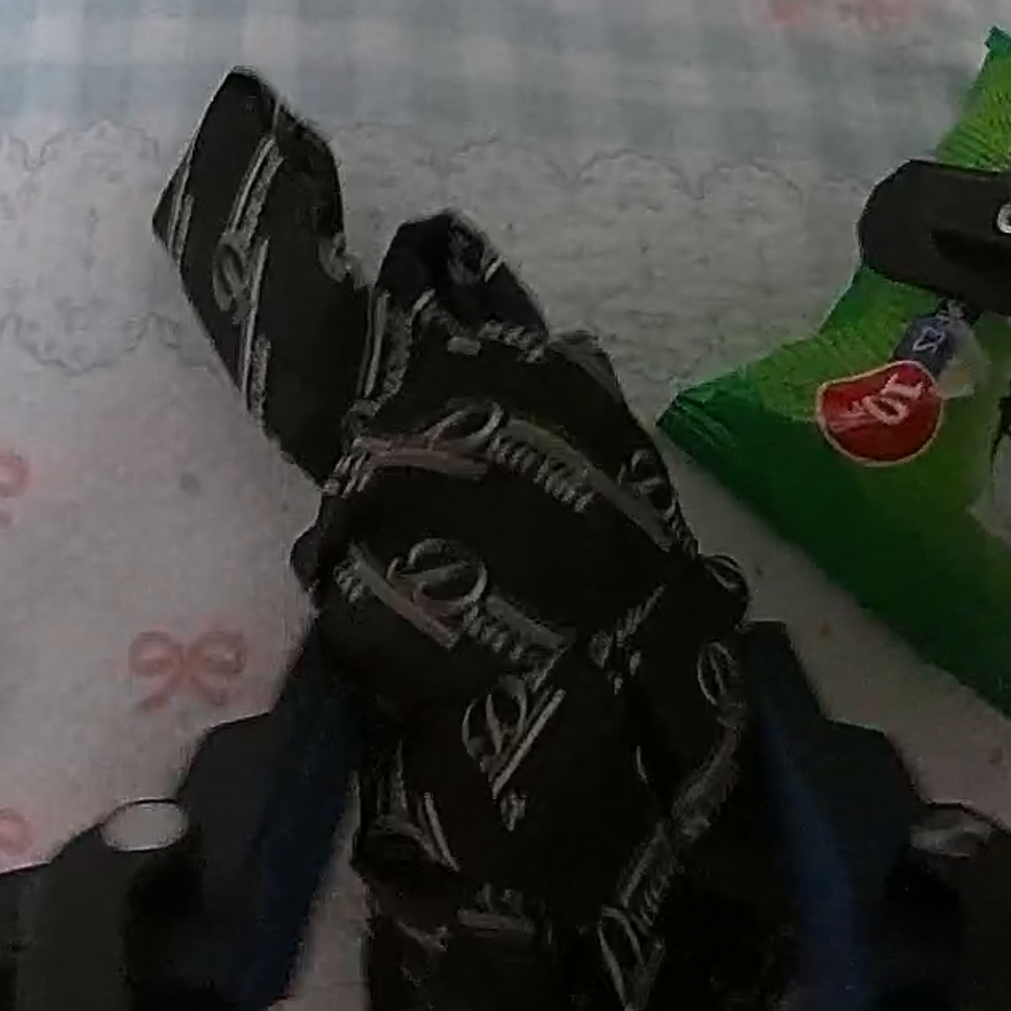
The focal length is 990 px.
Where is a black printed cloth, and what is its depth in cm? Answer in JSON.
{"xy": [501, 565], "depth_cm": 9.7}
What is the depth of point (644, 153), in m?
0.151
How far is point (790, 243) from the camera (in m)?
0.152
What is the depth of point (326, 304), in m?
0.114
